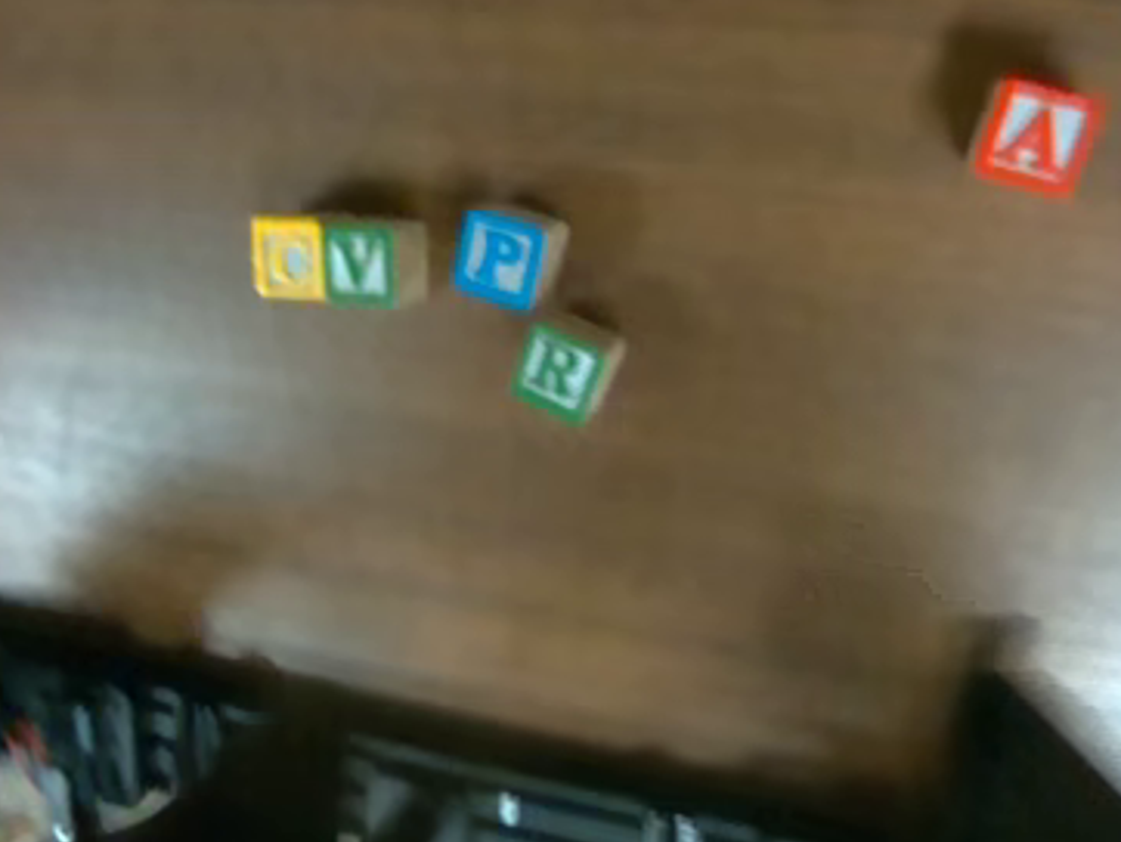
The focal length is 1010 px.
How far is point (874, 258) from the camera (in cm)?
36.0
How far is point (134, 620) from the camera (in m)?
0.50
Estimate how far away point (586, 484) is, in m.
0.41
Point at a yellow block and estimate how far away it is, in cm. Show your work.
Location: (283, 233)
Edges: (287, 218), (287, 298)
Apparent size = 298 − 218 = 80 px
Real size ≈ 3.1 cm
Distance from the camera = focal length × real size / apparent size = 1010 × 3.1 / 80 = 39.1 cm
